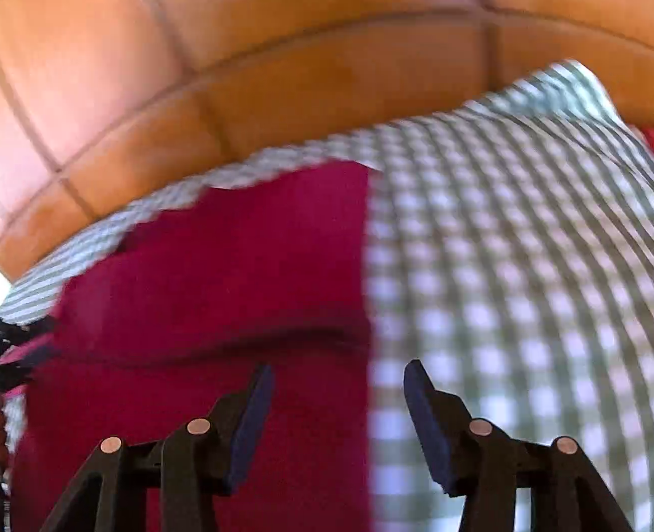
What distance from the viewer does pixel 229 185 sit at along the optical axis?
14.11 inches

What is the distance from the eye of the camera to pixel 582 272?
160 mm

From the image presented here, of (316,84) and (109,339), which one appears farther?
(316,84)

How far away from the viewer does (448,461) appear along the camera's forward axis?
0.061 meters

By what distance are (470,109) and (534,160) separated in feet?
0.458

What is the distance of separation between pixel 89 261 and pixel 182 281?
31.9cm

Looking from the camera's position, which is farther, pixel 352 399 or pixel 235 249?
pixel 235 249

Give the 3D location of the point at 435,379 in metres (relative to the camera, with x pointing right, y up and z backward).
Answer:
(0.061, -0.062, -0.155)

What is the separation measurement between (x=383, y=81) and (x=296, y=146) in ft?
0.466

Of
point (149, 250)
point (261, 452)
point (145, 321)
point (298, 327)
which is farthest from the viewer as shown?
point (149, 250)

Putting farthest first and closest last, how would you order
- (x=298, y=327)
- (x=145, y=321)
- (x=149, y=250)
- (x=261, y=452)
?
(x=149, y=250) > (x=145, y=321) > (x=298, y=327) > (x=261, y=452)

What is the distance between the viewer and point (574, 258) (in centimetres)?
16.9

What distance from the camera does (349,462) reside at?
13.3cm

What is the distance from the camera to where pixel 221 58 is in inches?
12.50

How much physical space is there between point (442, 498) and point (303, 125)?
42.8 centimetres

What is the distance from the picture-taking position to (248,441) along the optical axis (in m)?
0.078

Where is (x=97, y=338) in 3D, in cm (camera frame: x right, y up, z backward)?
(-23.5, -6.9, -24.2)

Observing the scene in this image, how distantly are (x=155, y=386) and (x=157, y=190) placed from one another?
1.220 feet

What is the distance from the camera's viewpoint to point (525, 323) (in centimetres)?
15.5

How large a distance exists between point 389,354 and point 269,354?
73mm

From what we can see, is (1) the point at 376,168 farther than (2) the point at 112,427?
Yes

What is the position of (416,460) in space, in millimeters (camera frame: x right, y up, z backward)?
(46, -99, -130)

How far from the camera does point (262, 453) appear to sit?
14.2cm
